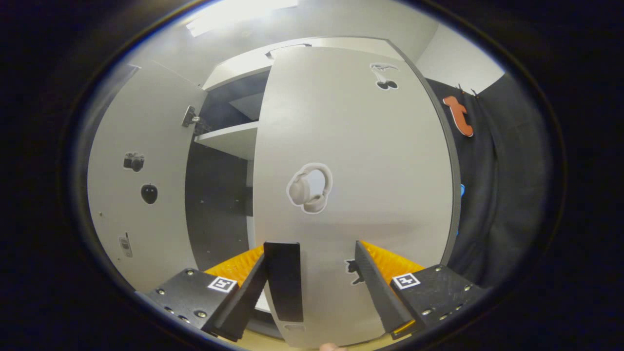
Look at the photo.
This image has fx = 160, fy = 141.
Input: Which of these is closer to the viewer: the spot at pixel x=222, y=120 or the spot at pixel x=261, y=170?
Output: The spot at pixel x=261, y=170 is the nearer one.
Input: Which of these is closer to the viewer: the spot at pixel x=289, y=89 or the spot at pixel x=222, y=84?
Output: The spot at pixel x=289, y=89 is the nearer one.
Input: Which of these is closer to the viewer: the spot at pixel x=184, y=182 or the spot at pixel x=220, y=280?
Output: The spot at pixel x=220, y=280 is the nearer one.
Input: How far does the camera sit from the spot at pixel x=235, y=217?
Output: Roughly 47.8 cm.
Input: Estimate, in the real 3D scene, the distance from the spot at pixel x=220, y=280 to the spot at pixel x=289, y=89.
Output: Estimated: 24.9 cm.
